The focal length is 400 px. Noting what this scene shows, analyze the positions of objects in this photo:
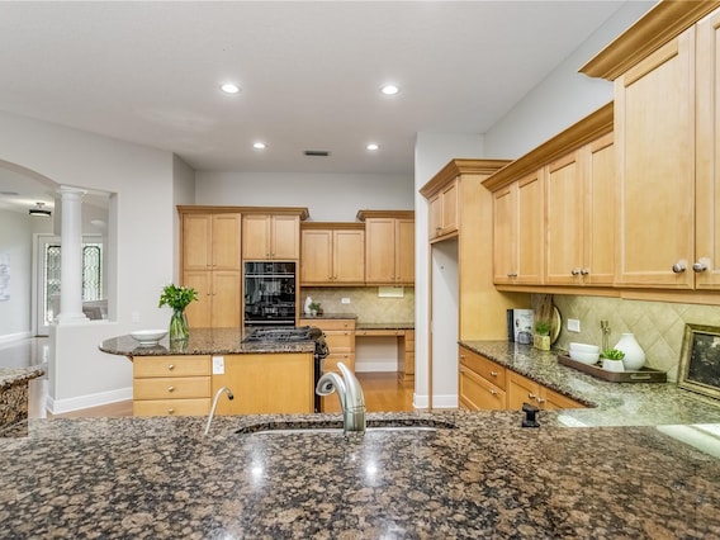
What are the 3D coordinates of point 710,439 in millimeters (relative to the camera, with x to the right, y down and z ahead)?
(958, 463, 1095)

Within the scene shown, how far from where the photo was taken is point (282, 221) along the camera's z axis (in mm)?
5454

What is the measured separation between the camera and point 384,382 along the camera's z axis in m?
5.41

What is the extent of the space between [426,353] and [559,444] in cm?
332

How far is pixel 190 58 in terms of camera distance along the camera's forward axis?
2.89m

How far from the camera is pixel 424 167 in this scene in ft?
14.5

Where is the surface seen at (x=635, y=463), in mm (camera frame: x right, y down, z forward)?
(627, 440, 910)

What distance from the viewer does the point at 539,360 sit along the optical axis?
8.58 feet

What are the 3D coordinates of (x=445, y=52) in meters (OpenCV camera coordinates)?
(0.61, -1.56, 2.84)

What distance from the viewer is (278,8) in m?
2.37

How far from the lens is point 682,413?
1.60 meters

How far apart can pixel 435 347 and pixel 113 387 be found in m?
3.68

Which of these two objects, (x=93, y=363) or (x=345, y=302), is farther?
(x=345, y=302)

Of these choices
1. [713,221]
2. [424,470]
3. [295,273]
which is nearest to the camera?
[424,470]

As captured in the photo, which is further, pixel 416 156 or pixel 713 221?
pixel 416 156

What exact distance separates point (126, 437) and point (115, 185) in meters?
4.36

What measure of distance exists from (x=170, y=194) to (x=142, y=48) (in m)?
2.39

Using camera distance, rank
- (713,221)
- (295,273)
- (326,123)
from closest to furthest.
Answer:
(713,221), (326,123), (295,273)

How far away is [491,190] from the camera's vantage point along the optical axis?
3.38 meters

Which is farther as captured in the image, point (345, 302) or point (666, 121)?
point (345, 302)

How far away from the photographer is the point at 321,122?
4.09 m

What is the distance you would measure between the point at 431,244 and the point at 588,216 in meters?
2.06

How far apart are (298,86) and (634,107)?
2518 mm
